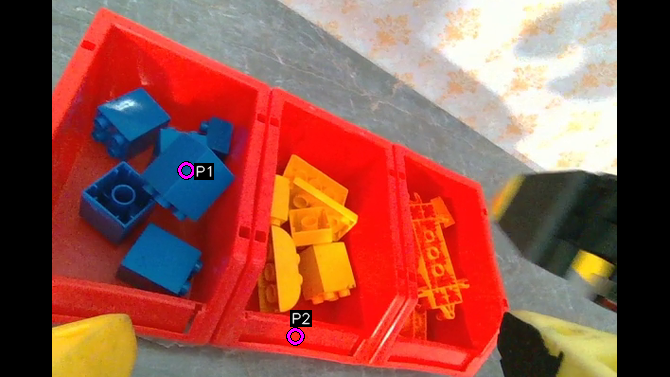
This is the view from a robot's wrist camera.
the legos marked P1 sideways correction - Left 7 centimeters.
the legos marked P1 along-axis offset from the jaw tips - 13 centimeters.
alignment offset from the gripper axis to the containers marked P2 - Left 1 centimeter; down 12 centimeters.
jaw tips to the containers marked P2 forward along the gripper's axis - 12 centimeters.
